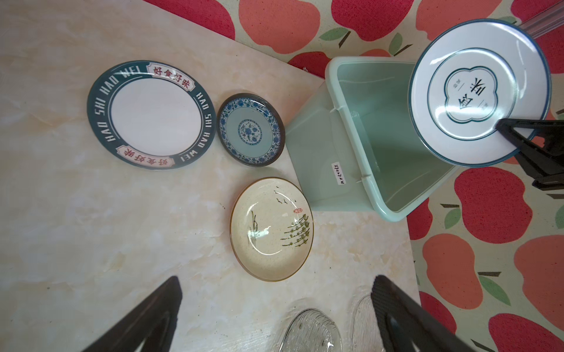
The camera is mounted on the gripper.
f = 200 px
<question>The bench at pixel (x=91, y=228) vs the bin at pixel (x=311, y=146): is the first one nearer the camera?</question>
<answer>yes</answer>
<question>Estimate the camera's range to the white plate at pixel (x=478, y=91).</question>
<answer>Roughly 10.7 in.</answer>
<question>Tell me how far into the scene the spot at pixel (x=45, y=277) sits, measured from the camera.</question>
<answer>Roughly 9.5 in.</answer>
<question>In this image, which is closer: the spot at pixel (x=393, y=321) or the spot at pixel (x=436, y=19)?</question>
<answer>The spot at pixel (x=393, y=321).</answer>
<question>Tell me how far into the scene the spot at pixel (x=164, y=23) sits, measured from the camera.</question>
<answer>Somewhere near 15.1 in.</answer>
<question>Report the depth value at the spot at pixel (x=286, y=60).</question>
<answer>It's roughly 21.5 in from the lens.</answer>
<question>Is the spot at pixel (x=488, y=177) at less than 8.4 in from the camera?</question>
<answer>no</answer>
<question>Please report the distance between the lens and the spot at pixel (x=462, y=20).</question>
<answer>About 18.5 in.</answer>
